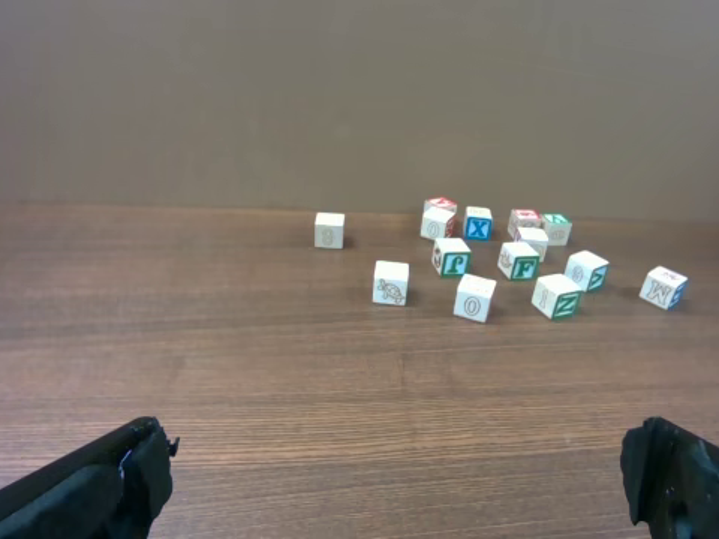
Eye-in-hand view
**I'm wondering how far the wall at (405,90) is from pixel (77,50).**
Best guess: 349mm.

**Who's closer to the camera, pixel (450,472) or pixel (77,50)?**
Pixel (450,472) sits closer.

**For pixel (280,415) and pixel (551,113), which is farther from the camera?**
Looks like pixel (551,113).

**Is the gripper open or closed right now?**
The gripper is open, with its two dark fingers spread wide apart.

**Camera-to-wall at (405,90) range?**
It's 568mm away.

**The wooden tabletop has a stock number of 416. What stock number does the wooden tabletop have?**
416

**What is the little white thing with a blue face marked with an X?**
It is a toy alphabet block.

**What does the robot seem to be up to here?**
It seems to be getting ready to pick up or sort the small items scattered in front of it.

